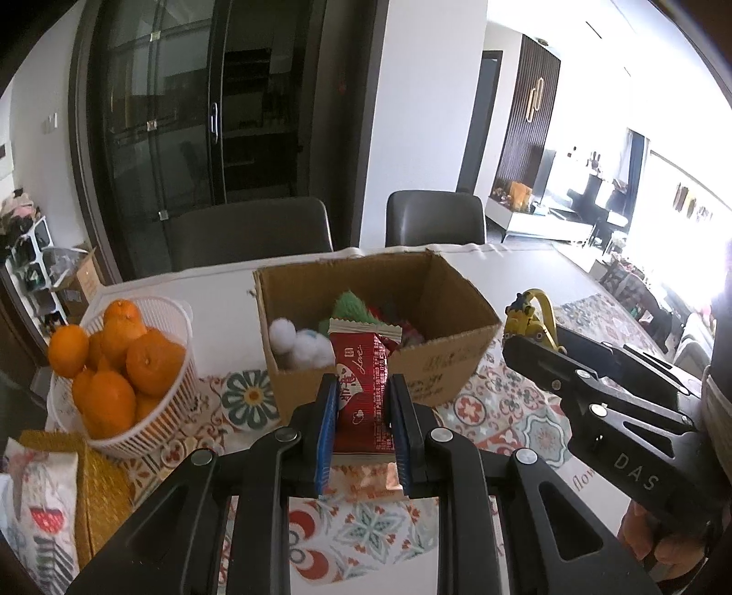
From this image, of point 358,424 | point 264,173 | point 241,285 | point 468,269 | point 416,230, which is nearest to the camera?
point 358,424

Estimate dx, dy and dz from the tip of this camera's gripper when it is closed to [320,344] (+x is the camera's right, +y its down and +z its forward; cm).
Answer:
(-4.6, 0.1, 16.9)

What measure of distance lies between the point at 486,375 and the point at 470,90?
5.123 ft

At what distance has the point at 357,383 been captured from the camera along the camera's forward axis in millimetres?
112

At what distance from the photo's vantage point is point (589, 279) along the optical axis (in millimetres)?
722

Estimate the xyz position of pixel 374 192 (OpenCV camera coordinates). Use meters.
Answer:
(0.065, -0.635, 1.404)

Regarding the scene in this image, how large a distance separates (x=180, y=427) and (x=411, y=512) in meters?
0.30

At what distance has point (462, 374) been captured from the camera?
0.30m

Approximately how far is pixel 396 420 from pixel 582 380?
0.254 feet

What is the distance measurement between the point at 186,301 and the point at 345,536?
0.47m

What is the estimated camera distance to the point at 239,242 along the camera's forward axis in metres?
0.56

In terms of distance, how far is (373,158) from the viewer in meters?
1.27

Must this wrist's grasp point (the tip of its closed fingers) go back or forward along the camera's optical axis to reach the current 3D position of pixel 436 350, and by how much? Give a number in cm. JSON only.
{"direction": "forward", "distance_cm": 11.2}

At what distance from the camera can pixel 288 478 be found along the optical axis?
0.213 feet

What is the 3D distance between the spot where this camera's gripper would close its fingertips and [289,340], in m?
0.17

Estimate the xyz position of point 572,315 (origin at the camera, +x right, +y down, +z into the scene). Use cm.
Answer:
(51.7, 0.9, 55.5)

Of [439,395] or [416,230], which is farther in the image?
[416,230]

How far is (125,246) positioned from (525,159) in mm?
3554

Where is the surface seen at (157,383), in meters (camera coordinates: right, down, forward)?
(-0.216, 0.075, 0.231)

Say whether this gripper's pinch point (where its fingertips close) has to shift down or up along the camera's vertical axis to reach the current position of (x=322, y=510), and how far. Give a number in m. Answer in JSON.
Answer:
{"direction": "down", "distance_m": 0.175}

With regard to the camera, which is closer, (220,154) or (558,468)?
(558,468)

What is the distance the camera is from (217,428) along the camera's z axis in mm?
294

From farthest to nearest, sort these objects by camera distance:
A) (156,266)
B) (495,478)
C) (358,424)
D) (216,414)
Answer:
(156,266), (216,414), (358,424), (495,478)

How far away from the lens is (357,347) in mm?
121

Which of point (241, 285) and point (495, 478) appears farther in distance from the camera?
point (241, 285)

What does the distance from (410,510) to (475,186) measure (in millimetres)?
3202

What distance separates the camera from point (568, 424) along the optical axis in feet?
1.09
